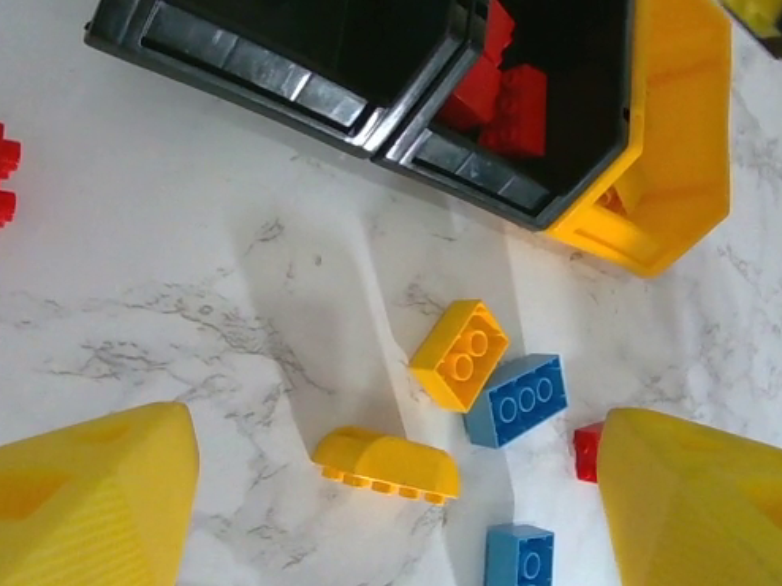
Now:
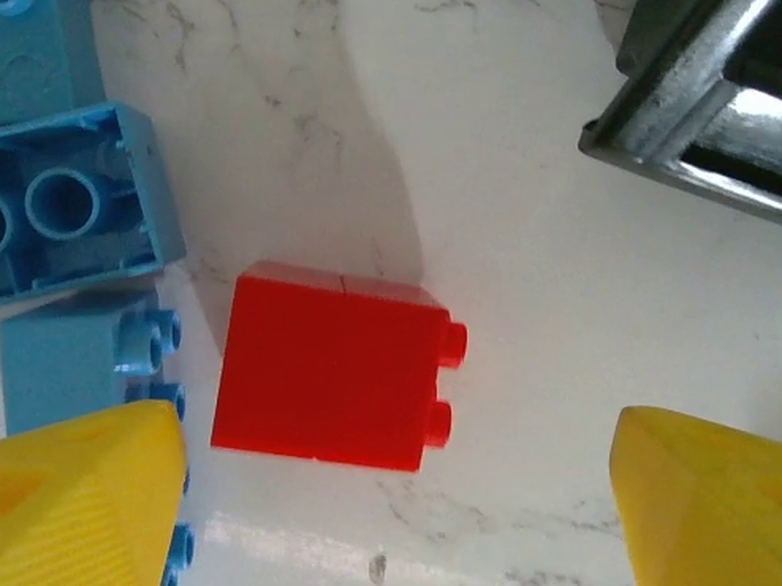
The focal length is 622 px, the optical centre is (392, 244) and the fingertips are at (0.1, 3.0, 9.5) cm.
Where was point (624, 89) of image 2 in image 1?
[99, 0]
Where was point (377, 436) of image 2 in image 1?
out of view
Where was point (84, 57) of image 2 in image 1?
out of view
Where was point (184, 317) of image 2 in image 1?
out of view
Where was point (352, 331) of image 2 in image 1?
out of view
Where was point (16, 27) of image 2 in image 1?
out of view
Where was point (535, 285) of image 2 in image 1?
[76, 147]
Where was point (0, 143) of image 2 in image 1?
out of view
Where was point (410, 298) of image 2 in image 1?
out of view
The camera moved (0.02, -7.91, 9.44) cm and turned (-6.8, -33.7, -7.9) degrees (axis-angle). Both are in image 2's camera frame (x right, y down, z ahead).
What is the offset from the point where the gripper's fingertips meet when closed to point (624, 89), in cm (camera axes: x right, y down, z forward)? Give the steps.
Same point in image 1: (99, 0)
Lens distortion: small
Corrected for the turn = (99, 0) rotated by (6.8, 33.7, 7.9) degrees = (519, -81)
Shift in y = -81 - 89 = -170 px
Pixels from centre = -81 - 244 = -325 px
Depth = (focal length * move down - pixels from centre * move ahead) / shift = (622 * (-7.91) - (-325) * 9.44) / (-170) = (-4920.02 - (-3068)) / (-170) = -1852.02 / (-170) = 10.9 cm
Right of the camera = (x - centre x) * depth / focal length = (624 - 392) * 10.9 / 622 = 4.1 cm
Down from the camera = (y - centre y) * depth / focal length = (89 - 244) * 10.9 / 622 = -2.7 cm
Offset = (right, down, depth) - fingertips = (4.1, -2.7, 10.9) - (0.1, 3.0, 9.5) = (4.0, -5.7, 1.4) cm
Between the fingers? no
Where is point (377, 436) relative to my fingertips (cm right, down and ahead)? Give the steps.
Same point in image 1: out of view, so can't triangulate
Estimated depth ~ 11.4 cm
Right of the camera = (x - centre x) * depth / focal length = (377 - 392) * 11.4 / 622 = -0.3 cm
Down from the camera = (y - centre y) * depth / focal length = (436 - 244) * 11.4 / 622 = 3.5 cm
Offset = (right, down, depth) - fingertips = (-0.3, 3.5, 11.4) - (0.1, 3.0, 9.5) = (-0.4, 0.5, 1.9) cm
Between the fingers? maybe
